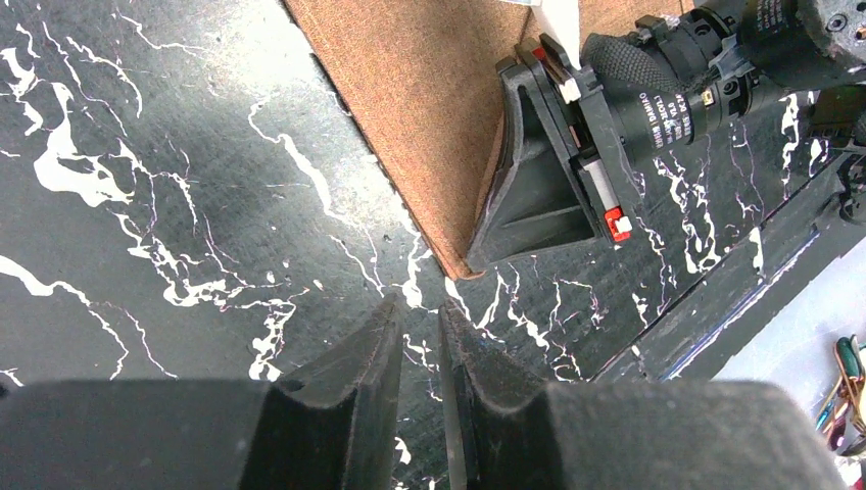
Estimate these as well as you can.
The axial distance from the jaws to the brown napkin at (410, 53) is 163 millimeters.
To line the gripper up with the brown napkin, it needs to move 6 millimeters left.
